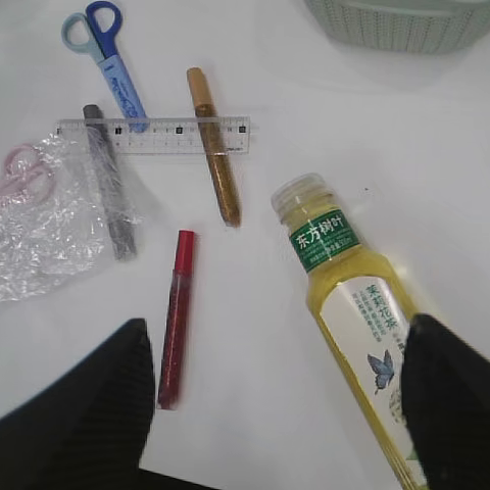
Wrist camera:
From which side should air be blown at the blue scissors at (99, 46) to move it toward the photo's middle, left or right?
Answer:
left
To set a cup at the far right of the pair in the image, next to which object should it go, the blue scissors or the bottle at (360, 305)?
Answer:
the bottle
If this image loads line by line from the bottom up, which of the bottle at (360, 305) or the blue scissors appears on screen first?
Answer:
the bottle
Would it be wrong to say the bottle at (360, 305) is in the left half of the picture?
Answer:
yes
